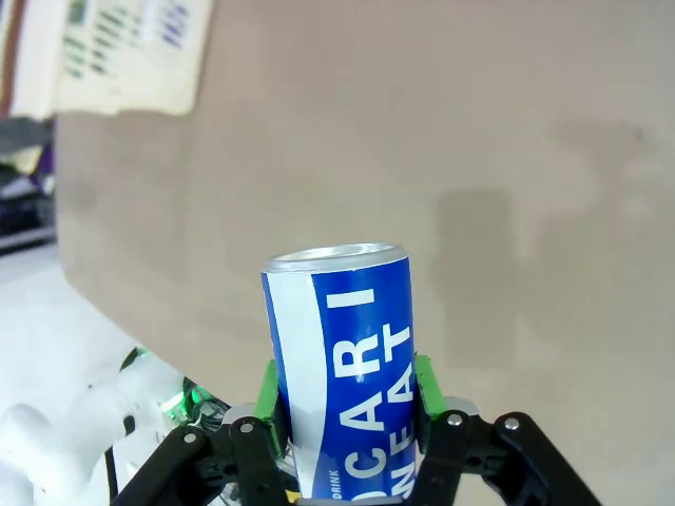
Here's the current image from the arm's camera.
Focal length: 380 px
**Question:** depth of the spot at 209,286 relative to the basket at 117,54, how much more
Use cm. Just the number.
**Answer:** 15.8

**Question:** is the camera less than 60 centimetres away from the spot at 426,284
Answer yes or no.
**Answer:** yes

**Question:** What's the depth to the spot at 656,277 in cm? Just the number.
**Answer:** 20.6

